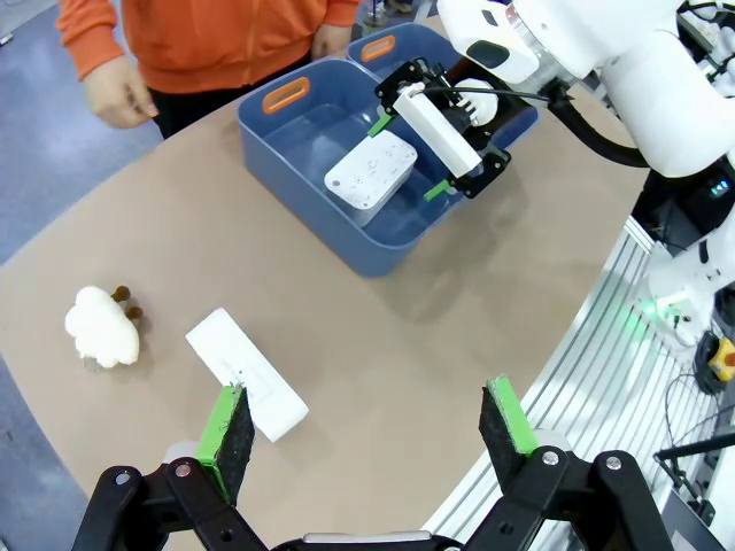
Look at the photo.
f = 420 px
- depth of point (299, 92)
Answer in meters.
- 0.541 m.
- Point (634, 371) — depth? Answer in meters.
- Depth: 0.719 m.
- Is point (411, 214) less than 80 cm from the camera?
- Yes.
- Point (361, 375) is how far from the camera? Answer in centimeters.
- Roughly 46.0 cm from the viewpoint.
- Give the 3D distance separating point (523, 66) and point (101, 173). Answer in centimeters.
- Just about 172.4 cm.
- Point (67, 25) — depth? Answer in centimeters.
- 35.5 cm from the camera.
